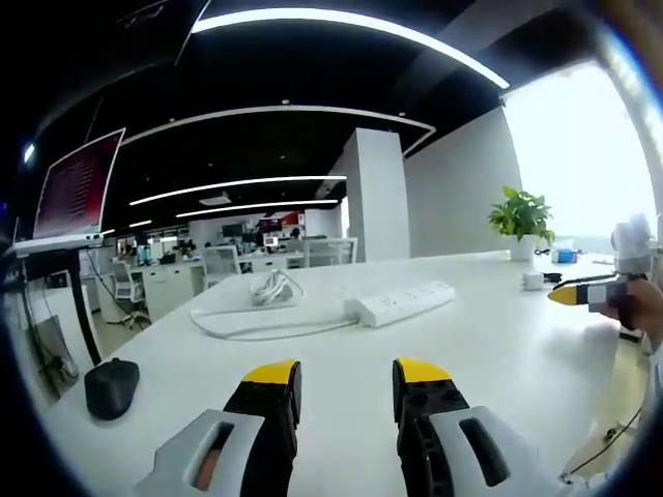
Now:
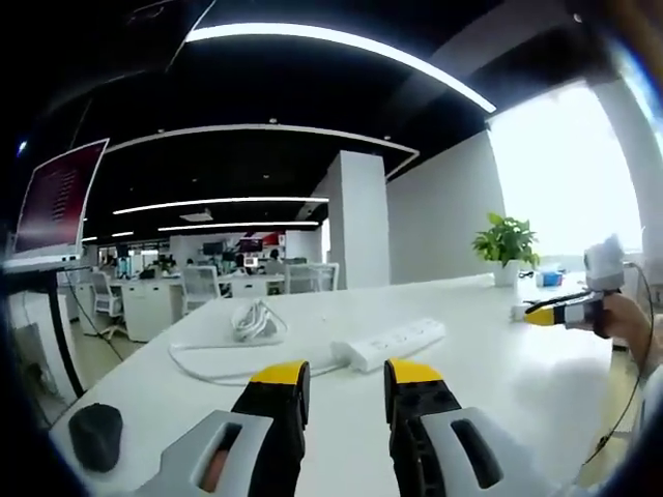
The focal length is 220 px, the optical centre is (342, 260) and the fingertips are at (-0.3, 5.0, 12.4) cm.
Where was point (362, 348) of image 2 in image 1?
[372, 305]
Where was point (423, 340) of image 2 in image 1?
[432, 300]
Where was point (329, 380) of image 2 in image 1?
[340, 335]
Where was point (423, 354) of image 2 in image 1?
[432, 314]
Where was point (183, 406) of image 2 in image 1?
[201, 361]
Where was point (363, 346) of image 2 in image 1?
[373, 302]
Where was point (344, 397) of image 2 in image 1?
[352, 348]
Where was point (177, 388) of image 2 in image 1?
[195, 347]
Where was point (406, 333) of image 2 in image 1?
[416, 293]
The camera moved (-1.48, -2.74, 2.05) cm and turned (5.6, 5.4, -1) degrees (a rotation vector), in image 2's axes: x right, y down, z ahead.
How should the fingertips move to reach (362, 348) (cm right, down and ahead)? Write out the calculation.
Same point in image 1: (372, 305)
Lens distortion: too large to triangulate
Estimated depth ≈ 28.9 cm
Right of the camera ≈ 2.8 cm
Down from the camera ≈ 12.3 cm
From the fingertips = (right, down, depth) − fingertips = (2.8, 12.3, 28.9) − (-0.3, 5.0, 12.4) = (3.1, 7.3, 16.5) cm
If I closed now, would that point be between the fingertips? no
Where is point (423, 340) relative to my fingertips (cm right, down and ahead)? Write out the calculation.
Same point in image 1: (432, 300)
Lens distortion: too large to triangulate
Estimated depth ≈ 33.2 cm
Right of the camera ≈ 13.5 cm
Down from the camera ≈ 13.2 cm
From the fingertips = (right, down, depth) − fingertips = (13.5, 13.2, 33.2) − (-0.3, 5.0, 12.4) = (13.8, 8.2, 20.8) cm
If I closed now, would that point be between the fingertips? no
